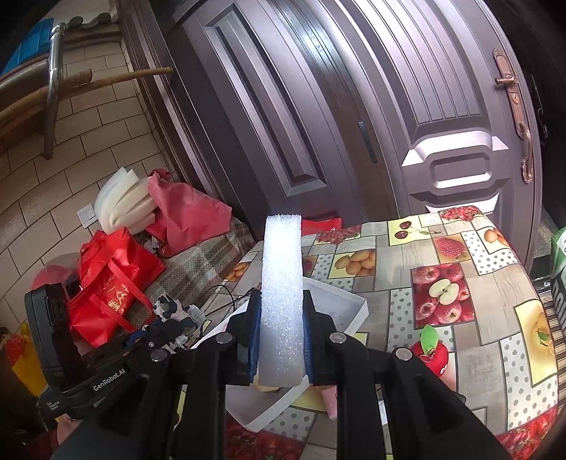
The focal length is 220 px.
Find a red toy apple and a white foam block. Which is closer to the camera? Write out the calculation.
Red toy apple: at (433, 353), depth ≈ 20.8 cm
White foam block: at (282, 361), depth ≈ 9.0 cm
Compare the depths: 9.0 < 20.8
Answer: white foam block
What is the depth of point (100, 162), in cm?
71.6
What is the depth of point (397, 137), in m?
0.673
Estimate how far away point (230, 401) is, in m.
0.309
